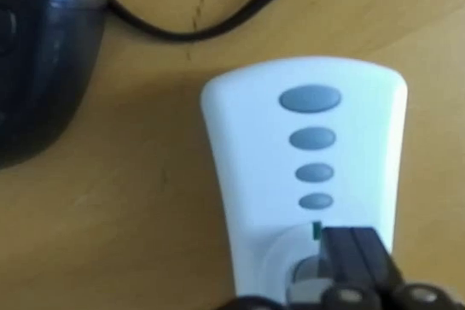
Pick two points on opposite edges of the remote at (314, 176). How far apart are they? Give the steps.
Real size ~ 5.4 cm
Edges: (221, 194), (399, 161)
Apparent size = sqrt((399 - 221)**2 + (194 - 161)**2) = 181 px
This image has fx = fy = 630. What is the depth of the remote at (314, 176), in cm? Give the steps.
Depth = focal length * real size / apparent size = 630 * 5.4 / 181 = 18.8 cm
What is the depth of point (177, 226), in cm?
21.3
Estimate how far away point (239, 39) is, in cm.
20.6
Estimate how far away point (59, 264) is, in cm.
21.2
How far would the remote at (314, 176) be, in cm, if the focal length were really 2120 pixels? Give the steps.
Depth = focal length * real size / apparent size = 2120 * 5.4 / 181 = 63.2 cm
